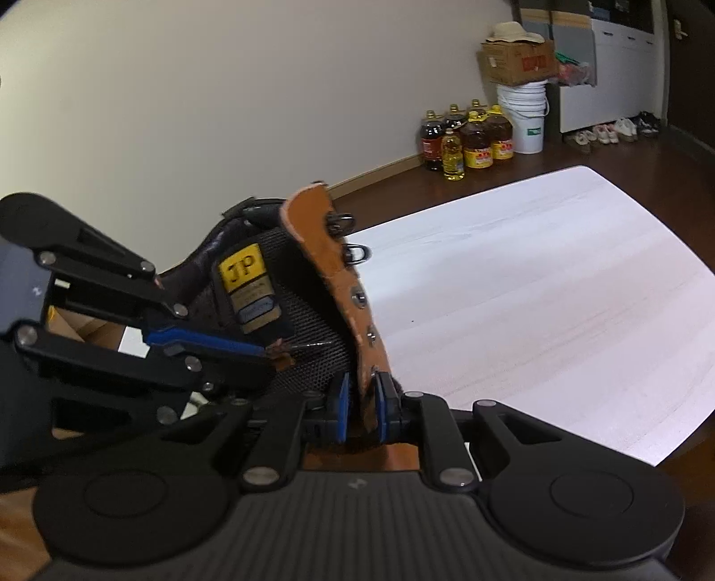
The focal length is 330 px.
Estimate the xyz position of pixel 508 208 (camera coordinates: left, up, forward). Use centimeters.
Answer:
(-18.5, 12.0, 38.0)

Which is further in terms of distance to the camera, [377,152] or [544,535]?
[377,152]

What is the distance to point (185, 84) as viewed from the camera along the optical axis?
1.107 metres

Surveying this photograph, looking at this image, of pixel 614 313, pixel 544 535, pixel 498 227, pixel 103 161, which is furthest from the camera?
pixel 103 161

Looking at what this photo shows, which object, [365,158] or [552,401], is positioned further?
[365,158]

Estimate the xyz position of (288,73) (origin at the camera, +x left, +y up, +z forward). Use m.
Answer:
(0.345, 1.074, 1.257)

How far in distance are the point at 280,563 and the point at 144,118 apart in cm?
174.9

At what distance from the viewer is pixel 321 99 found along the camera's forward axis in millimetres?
1395

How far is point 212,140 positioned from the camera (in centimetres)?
134.5

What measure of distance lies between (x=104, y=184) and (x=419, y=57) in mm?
1765

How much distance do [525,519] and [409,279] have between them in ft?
1.004

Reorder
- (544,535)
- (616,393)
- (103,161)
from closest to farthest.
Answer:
(544,535), (616,393), (103,161)

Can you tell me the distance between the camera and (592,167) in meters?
1.403

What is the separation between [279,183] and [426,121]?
33.58 inches

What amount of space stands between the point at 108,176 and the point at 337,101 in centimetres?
123.6

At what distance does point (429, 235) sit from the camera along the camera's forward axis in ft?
1.243

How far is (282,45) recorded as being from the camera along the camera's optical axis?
1.149 metres

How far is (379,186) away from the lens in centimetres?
174.9

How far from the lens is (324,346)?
0.143 metres

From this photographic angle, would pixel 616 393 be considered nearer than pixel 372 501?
No

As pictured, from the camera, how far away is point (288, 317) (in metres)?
0.147

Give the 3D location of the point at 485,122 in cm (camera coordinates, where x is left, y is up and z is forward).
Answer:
(-61.4, 90.6, 140.2)

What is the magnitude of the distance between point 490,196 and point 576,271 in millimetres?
168
